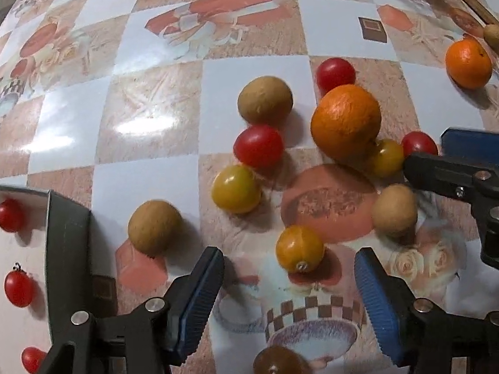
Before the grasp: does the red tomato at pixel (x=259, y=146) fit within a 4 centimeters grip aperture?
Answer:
Yes
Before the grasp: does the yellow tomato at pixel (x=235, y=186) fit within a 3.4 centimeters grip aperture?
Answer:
Yes
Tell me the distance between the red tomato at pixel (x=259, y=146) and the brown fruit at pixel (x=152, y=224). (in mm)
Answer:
58 millimeters
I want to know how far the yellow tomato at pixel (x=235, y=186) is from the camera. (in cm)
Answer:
11.4 centimeters
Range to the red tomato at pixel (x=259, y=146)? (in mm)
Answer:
120 millimeters
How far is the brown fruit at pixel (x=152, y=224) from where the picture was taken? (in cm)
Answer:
10.3 centimeters
